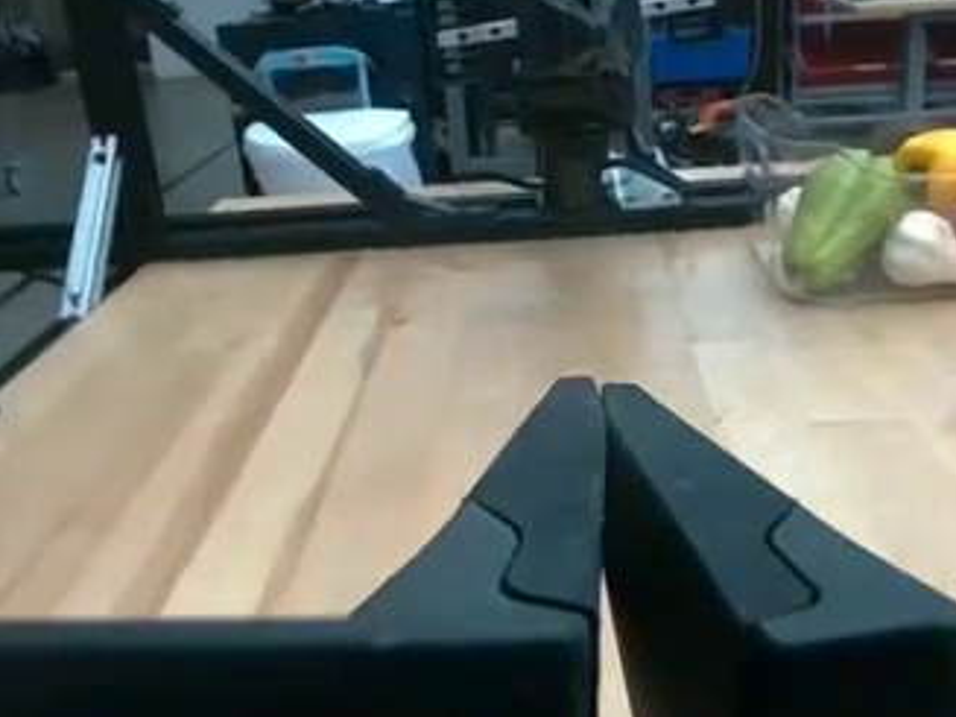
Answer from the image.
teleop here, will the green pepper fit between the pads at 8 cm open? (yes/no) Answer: Yes
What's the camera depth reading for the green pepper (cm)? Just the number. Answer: 59.7
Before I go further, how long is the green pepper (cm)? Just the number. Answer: 9.6
